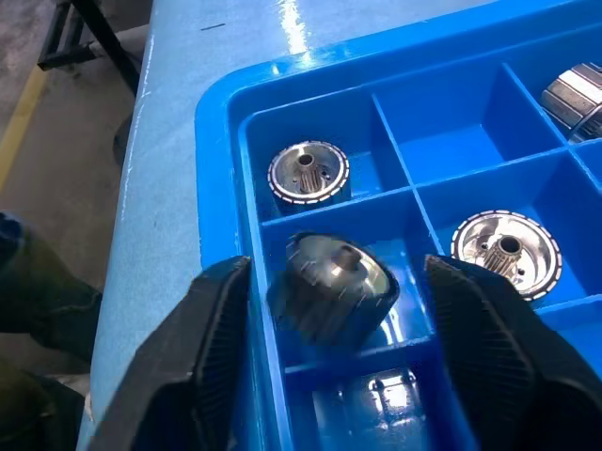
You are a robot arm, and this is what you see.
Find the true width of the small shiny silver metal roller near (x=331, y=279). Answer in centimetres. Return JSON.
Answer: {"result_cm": 2.9}
